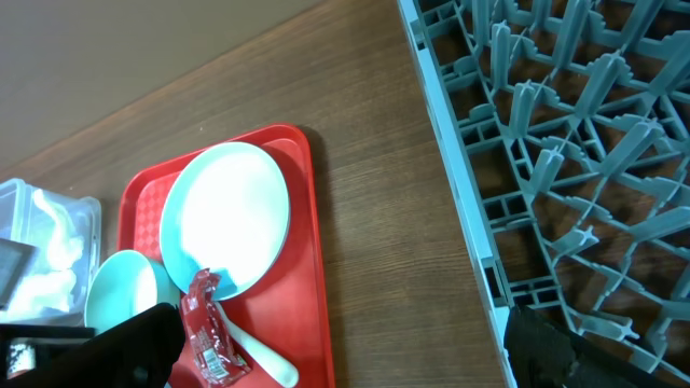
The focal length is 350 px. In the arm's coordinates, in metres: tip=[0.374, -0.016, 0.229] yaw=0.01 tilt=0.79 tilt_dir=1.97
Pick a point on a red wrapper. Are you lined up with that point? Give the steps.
Red wrapper: pixel (221, 365)
Where the gripper would land if lowered vertically: (439, 304)
Error right in the picture ≈ -0.217 m
Error up in the picture ≈ -0.062 m
Picture right, in the arm's axes = (cos(yaw), sin(yaw)) = (cos(0.01), sin(0.01)) = (1.000, 0.010)
Picture up, in the arm's axes = (-sin(yaw), cos(yaw)) = (-0.010, 1.000)
Move = error right * picture right + error up * picture up = -0.217 * (1.000, 0.010) + (-0.062) * (-0.010, 1.000) = (-0.216, -0.064) m
Target = tip + move = (0.374, -0.016) + (-0.216, -0.064) = (0.158, -0.080) m
Distance to move = sqrt((-0.216)^2 + (-0.064)^2) = 0.225 m
Lined up (within 0.02 m)? 0.225 >= 0.02, so no
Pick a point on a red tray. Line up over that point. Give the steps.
Red tray: pixel (278, 312)
Where the gripper would land if lowered vertically: (439, 304)
Error right in the picture ≈ -0.164 m
Error up in the picture ≈ -0.009 m
Picture right, in the arm's axes = (cos(yaw), sin(yaw)) = (cos(0.01), sin(0.01)) = (1.000, 0.010)
Picture up, in the arm's axes = (-sin(yaw), cos(yaw)) = (-0.010, 1.000)
Move = error right * picture right + error up * picture up = -0.164 * (1.000, 0.010) + (-0.009) * (-0.010, 1.000) = (-0.164, -0.011) m
Target = tip + move = (0.374, -0.016) + (-0.164, -0.011) = (0.210, -0.027) m
Distance to move = sqrt((-0.164)^2 + (-0.011)^2) = 0.164 m
Lined up before the move (within 0.02 m)? 0.164 >= 0.02, so no
